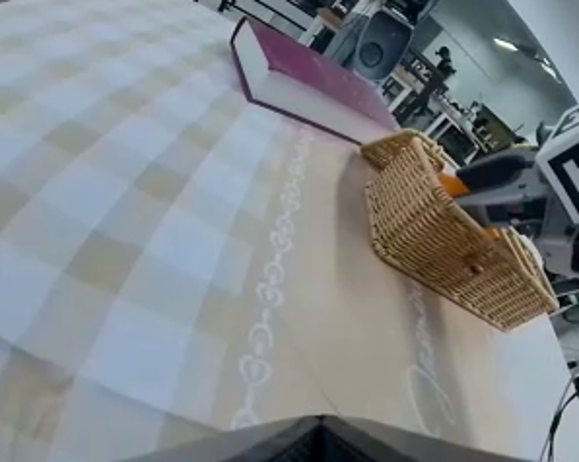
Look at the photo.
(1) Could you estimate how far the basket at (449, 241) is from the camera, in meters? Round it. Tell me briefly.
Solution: From the viewpoint of this photo, the basket at (449, 241) is 0.25 m away.
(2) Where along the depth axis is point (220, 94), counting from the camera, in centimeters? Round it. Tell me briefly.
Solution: The range from the camera to point (220, 94) is 32 cm.
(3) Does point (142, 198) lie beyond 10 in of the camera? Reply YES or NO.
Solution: NO
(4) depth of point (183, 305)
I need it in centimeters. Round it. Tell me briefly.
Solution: From the viewpoint of this photo, point (183, 305) is 15 cm away.
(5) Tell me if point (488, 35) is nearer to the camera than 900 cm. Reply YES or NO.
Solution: YES
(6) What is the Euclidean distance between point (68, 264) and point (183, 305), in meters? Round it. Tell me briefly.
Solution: The direct distance between point (68, 264) and point (183, 305) works out to 0.06 m.
